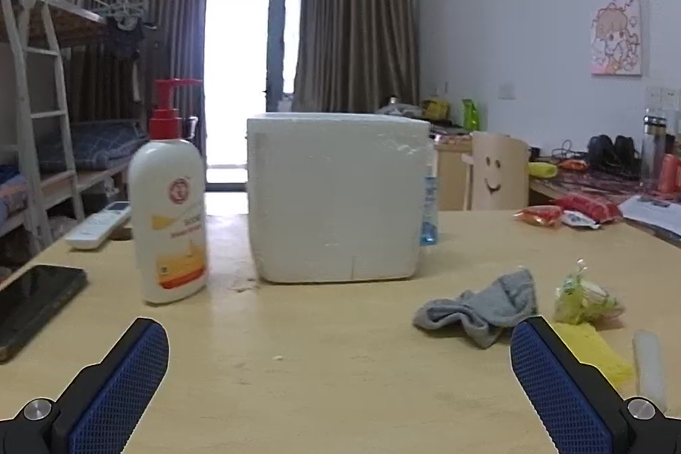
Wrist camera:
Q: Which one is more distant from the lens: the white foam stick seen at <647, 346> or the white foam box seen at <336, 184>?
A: The white foam box.
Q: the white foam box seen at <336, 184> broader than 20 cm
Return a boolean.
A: false
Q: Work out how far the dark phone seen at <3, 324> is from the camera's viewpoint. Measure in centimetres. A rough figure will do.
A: 25 cm from the camera.
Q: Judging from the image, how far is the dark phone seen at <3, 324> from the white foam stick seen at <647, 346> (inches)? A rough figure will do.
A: Close to 21 in.
